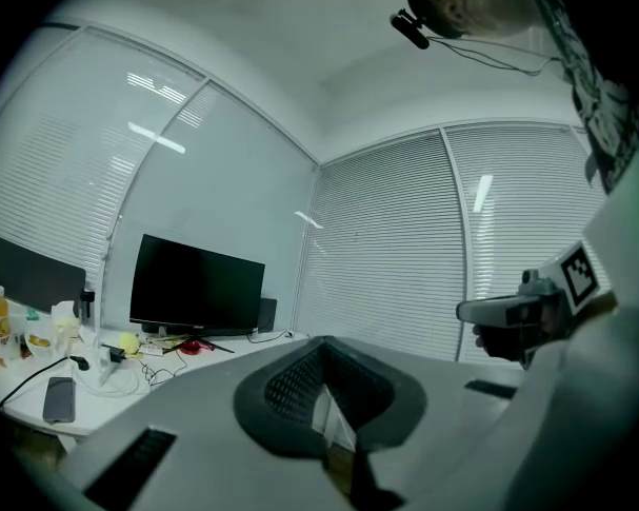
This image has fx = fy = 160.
### How far away does the surface at (380, 194) sit from the point where this was shot in centimeters?
around 110.9 cm

### How far away does the surface at (334, 322) sit from the point where this was shot in centimeters?
around 108.0 cm

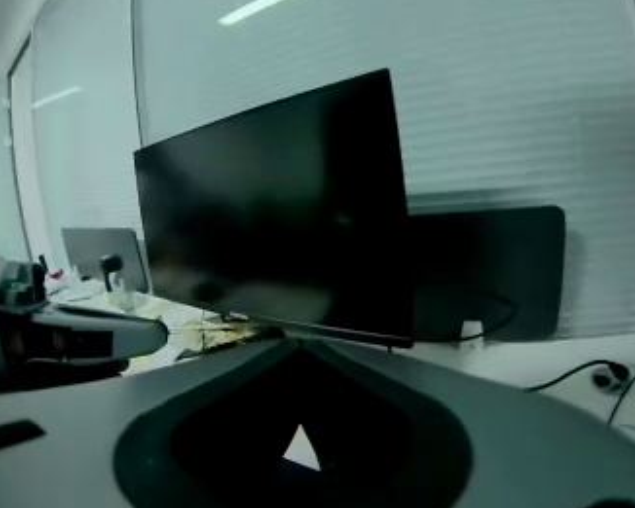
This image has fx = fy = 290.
### How far away does the surface at (86, 244) sit from the point where this was shot in centimeters?
around 110.1 cm

### How far away does the surface at (203, 213) sit from the point where this was shot in centimeters?
around 52.5 cm

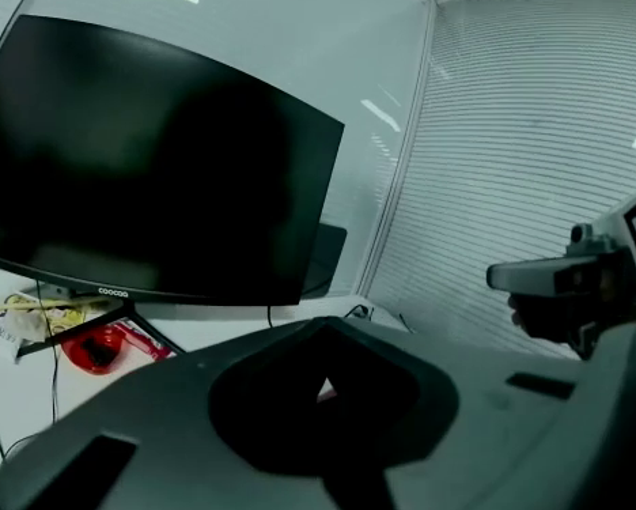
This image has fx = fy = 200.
### How far away does the surface at (409, 40) sit from the point where this was shot in centimeters?
around 54.1 cm

### How far away does the surface at (375, 221) sit from the point where this was shot in centimeters?
around 77.1 cm

